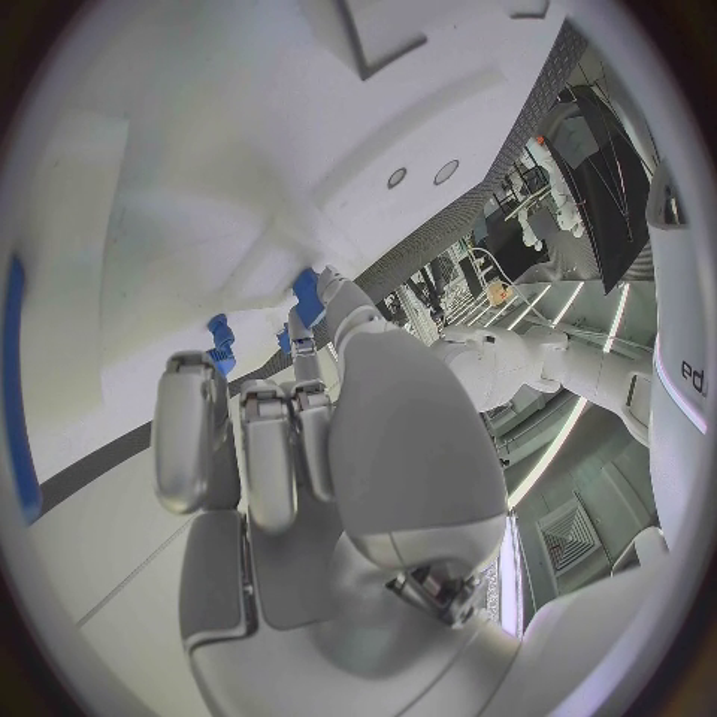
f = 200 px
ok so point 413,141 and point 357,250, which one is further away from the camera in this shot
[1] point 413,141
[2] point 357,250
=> [2]
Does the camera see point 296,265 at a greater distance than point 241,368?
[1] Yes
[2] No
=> [2]
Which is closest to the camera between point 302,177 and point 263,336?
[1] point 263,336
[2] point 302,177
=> [2]
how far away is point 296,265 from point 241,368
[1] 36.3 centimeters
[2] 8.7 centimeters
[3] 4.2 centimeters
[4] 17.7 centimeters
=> [4]
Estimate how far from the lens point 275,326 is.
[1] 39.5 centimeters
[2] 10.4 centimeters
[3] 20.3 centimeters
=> [3]
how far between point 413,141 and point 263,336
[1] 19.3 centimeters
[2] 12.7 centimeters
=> [1]
